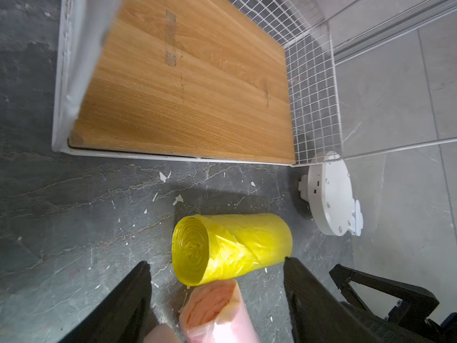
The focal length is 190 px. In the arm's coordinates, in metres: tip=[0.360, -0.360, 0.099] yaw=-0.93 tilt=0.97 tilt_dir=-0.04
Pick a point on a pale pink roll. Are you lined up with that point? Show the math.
Pale pink roll: at (214, 317)
Going straight down, the gripper lands at: (149, 249)
Gap right in the image ≈ 0.040 m
Gap up in the image ≈ -0.046 m
Image right, in the arm's axes = (cos(yaw), sin(yaw)) = (cos(-0.93), sin(-0.93)) = (0.598, -0.802)
Image up, in the arm's axes = (-sin(yaw), cos(yaw)) = (0.802, 0.598)
Move = gap right × image right + gap up × image up = 0.040 × (0.598, -0.802) + (-0.046) × (0.802, 0.598) = (-0.013, -0.060) m
Target = tip + move = (0.360, -0.360) + (-0.013, -0.060) = (0.347, -0.420) m
Distance to move = √((-0.013)² + (-0.060)²) = 0.061 m
Lined up (within 0.02 m)? 0.061 ≥ 0.02, so no
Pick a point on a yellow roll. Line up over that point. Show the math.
Yellow roll: at (223, 245)
Going straight down, the gripper lands at: (149, 249)
Gap right in the image ≈ 0.034 m
Gap up in the image ≈ 0.005 m
Image right, in the arm's axes = (cos(yaw), sin(yaw)) = (cos(-0.93), sin(-0.93)) = (0.598, -0.802)
Image up, in the arm's axes = (-sin(yaw), cos(yaw)) = (0.802, 0.598)
Move = gap right × image right + gap up × image up = 0.034 × (0.598, -0.802) + 0.005 × (0.802, 0.598) = (0.024, -0.024) m
Target = tip + move = (0.360, -0.360) + (0.024, -0.024) = (0.384, -0.384) m
Distance to move = √(0.024² + (-0.024)²) = 0.034 m
Already lined up (within 0.02 m)? 0.034 ≥ 0.02, so no
